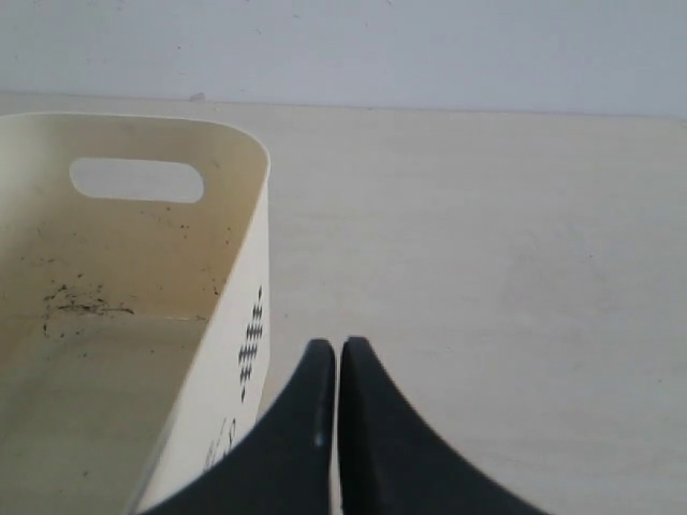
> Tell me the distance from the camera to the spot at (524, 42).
22.8 in
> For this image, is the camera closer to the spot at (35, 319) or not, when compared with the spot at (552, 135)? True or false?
True
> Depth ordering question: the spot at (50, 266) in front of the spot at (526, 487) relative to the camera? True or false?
False
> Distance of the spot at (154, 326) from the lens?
13.5 in
